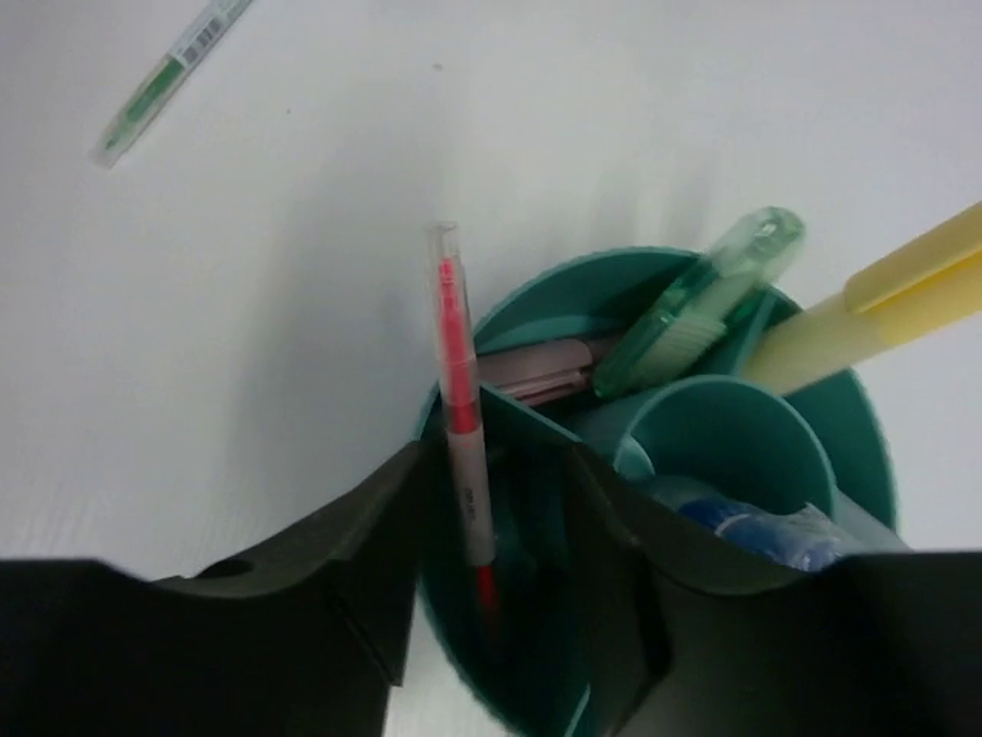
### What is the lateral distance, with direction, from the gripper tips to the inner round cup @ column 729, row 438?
My estimate is 68 millimeters to the right.

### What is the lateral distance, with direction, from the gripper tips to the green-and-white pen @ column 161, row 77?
My estimate is 135 millimeters to the left.

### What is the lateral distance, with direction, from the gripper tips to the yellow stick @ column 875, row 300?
My estimate is 101 millimeters to the right.

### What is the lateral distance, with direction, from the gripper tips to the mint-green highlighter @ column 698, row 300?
My estimate is 62 millimeters to the right.

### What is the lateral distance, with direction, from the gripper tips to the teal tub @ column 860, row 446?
My estimate is 123 millimeters to the right.

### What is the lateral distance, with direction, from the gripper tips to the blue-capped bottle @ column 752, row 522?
My estimate is 62 millimeters to the right.

